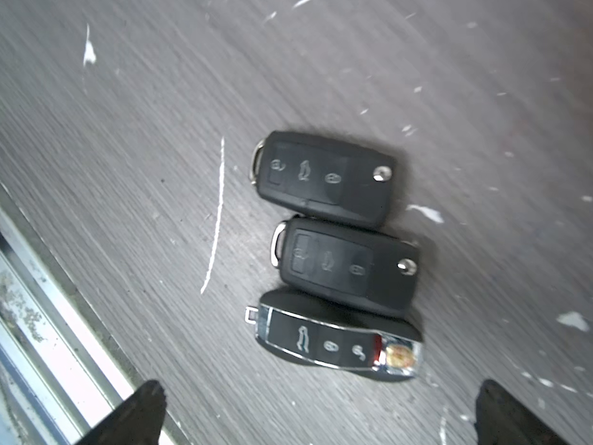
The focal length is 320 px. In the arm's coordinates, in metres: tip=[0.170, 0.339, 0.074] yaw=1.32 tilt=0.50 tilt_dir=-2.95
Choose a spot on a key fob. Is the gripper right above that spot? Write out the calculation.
Key fob: pixel (322, 177)
Where the gripper would land: (355, 336)
Error right in the image ≈ -0.015 m
Error up in the image ≈ 0.062 m
Image right, in the arm's axes = (cos(yaw), sin(yaw)) = (cos(1.32), sin(1.32)) = (0.248, 0.969)
Image up, in the arm's axes = (-sin(yaw), cos(yaw)) = (-0.969, 0.248)
Move = error right × image right + error up × image up = -0.015 × (0.248, 0.969) + 0.062 × (-0.969, 0.248) = (-0.064, 0.001) m
New position = tip + move = (0.170, 0.339) + (-0.064, 0.001) = (0.106, 0.340) m
Length of the move = √((-0.064)² + 0.001²) = 0.064 m
Lined up (within 0.02 m)? 0.064 ≥ 0.02, so no
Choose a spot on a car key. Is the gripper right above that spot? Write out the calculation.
Car key: pixel (309, 331)
Where the gripper would land: (355, 336)
Error right in the image ≈ -0.020 m
Error up in the image ≈ 0.000 m
Image right, in the arm's axes = (cos(yaw), sin(yaw)) = (cos(1.32), sin(1.32)) = (0.248, 0.969)
Image up, in the arm's axes = (-sin(yaw), cos(yaw)) = (-0.969, 0.248)
Move = error right × image right + error up × image up = -0.020 × (0.248, 0.969) + 0.000 × (-0.969, 0.248) = (-0.005, -0.019) m
New position = tip + move = (0.170, 0.339) + (-0.005, -0.019) = (0.165, 0.320) m
Length of the move = √((-0.005)² + (-0.019)²) = 0.01965 m
Lined up (within 0.02 m)? 0.01965 < 0.02, so yes
